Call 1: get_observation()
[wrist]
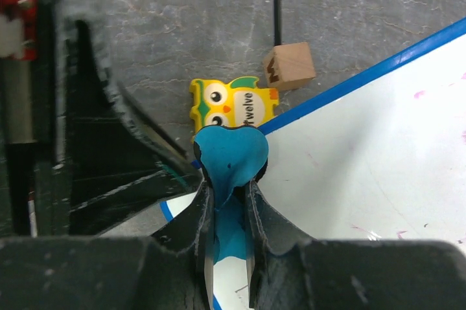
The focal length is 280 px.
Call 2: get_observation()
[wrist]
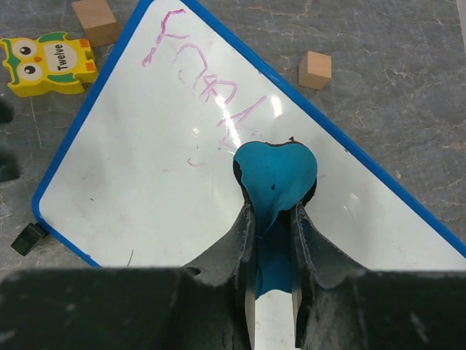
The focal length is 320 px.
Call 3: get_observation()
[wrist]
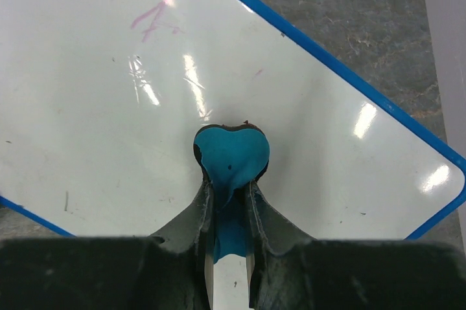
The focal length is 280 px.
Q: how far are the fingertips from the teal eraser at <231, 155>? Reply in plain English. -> Straight-line range from the fingertips to the teal eraser at <231, 155>: 0.9 in.
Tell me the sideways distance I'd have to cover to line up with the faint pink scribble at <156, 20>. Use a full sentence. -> In the left-right direction, the faint pink scribble at <156, 20> is displaced from the claw by 1.6 in to the left.
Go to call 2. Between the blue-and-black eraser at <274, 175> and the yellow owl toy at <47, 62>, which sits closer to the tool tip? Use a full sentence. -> Comparing the blue-and-black eraser at <274, 175> with the yellow owl toy at <47, 62>, the fingertips are nearer to the blue-and-black eraser.
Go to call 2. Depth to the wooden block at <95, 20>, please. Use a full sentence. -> Relative to the camera, the wooden block at <95, 20> sits at a depth of 11.5 in.
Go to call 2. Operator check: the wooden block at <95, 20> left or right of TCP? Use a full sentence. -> Relative to the gripper, the wooden block at <95, 20> is on the left.
